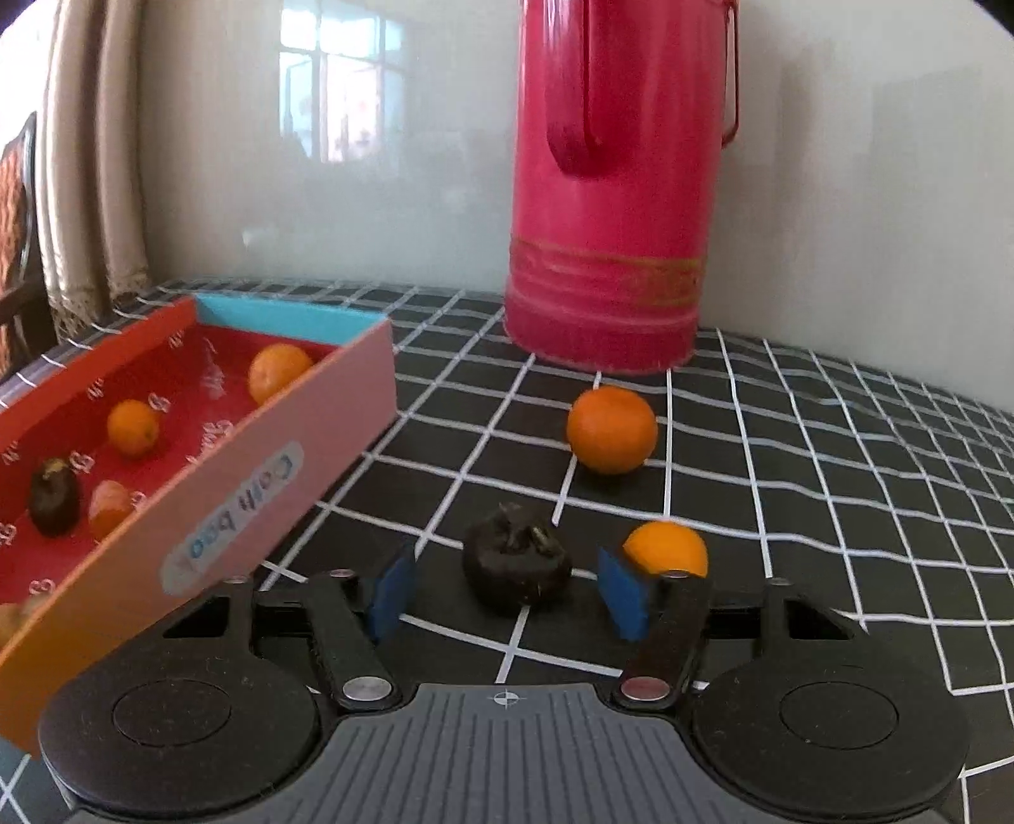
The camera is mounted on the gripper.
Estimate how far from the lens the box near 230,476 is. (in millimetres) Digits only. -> 139
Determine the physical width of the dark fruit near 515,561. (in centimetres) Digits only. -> 3.3
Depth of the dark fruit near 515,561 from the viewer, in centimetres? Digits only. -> 14.9
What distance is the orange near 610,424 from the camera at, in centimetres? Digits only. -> 20.1
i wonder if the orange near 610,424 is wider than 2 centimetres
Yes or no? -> Yes.
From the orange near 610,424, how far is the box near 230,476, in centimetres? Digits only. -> 15.1
